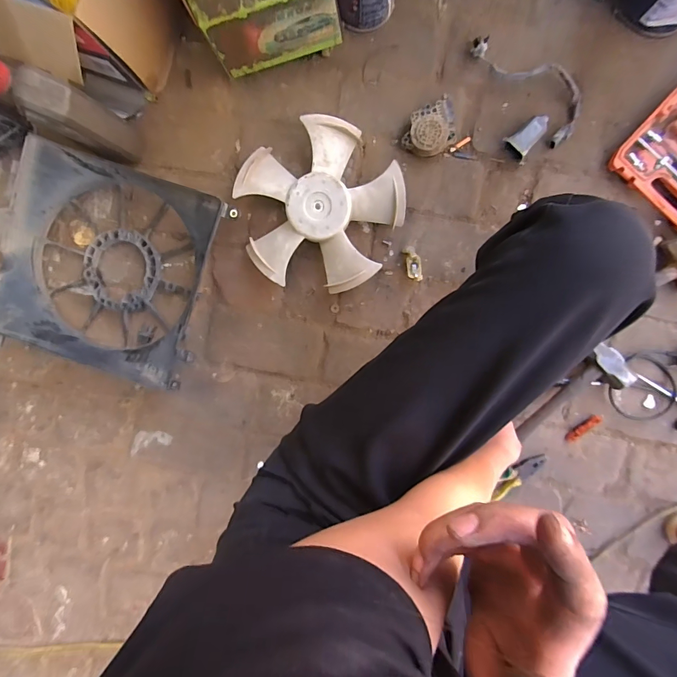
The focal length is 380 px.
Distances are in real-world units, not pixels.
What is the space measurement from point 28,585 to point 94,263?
76.2cm

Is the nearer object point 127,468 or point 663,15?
point 663,15

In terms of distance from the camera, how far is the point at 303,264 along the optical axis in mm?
747

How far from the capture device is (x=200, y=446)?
810mm

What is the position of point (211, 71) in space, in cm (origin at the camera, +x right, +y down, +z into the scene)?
(-24.1, -50.5, 71.7)

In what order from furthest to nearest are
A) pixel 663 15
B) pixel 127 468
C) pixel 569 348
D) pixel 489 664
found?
pixel 127 468
pixel 663 15
pixel 569 348
pixel 489 664

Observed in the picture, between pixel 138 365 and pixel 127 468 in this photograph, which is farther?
pixel 127 468

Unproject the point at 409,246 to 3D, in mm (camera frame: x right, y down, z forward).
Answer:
(134, -173, 716)

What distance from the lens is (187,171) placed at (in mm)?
738

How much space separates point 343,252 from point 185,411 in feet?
1.539

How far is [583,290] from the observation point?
0.877ft

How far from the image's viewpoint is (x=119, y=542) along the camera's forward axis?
0.841 meters

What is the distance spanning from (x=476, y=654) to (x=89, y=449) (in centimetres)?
87.3

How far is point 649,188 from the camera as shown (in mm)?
671

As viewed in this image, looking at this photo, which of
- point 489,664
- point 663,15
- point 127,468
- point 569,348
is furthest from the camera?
point 127,468

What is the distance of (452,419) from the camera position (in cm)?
32.9

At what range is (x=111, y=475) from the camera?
827 mm

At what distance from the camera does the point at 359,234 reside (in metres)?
0.739

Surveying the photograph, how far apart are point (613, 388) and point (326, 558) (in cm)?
74.2

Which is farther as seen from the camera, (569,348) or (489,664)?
(569,348)

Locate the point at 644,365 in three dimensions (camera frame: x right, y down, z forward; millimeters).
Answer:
(581, 50, 719)

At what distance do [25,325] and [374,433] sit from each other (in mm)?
737

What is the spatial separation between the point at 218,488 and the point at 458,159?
2.695 feet
